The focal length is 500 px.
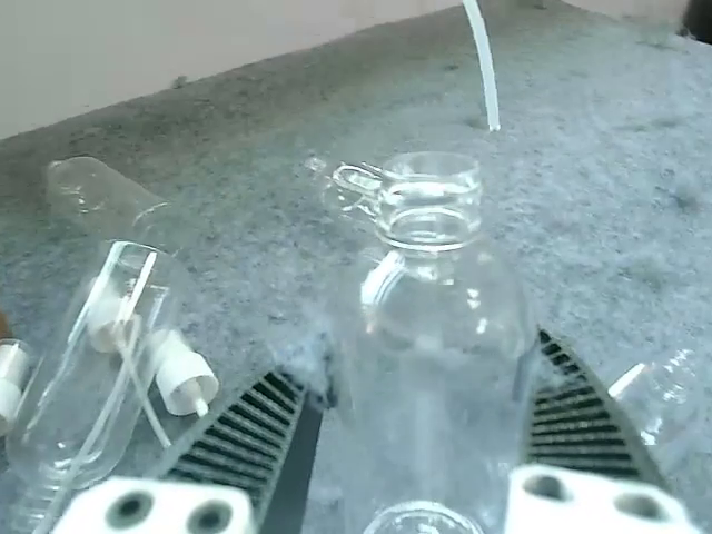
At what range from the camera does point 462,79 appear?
0.46 metres

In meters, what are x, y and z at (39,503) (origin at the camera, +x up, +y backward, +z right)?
(-0.091, -0.192, -0.121)

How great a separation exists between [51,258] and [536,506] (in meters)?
0.30

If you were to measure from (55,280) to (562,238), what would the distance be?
0.29 m

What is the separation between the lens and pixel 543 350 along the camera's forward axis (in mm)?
112

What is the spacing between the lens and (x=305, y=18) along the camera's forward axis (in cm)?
49.5

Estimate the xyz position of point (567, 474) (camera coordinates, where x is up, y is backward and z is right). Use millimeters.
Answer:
(-32, -77, 33)

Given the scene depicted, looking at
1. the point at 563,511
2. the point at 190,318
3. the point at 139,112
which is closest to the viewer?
the point at 563,511

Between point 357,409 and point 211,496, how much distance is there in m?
0.05

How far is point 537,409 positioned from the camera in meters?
0.10

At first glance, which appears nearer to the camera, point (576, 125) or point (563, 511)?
point (563, 511)

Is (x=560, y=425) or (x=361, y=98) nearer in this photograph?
(x=560, y=425)

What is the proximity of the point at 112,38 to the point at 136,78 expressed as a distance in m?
0.04

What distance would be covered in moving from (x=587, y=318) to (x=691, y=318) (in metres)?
0.05

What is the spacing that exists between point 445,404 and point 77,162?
13.60 inches

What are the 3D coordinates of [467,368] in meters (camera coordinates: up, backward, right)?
(-0.023, -0.111, 0.025)

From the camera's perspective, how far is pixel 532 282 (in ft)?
0.90

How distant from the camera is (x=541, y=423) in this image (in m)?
0.09

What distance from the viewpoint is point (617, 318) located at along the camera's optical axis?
0.26 metres

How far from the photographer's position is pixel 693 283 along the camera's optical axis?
0.27 meters

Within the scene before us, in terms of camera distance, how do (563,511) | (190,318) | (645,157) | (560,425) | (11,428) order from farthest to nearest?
1. (645,157)
2. (190,318)
3. (11,428)
4. (560,425)
5. (563,511)

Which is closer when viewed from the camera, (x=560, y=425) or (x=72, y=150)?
(x=560, y=425)

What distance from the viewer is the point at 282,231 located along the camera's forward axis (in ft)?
1.01
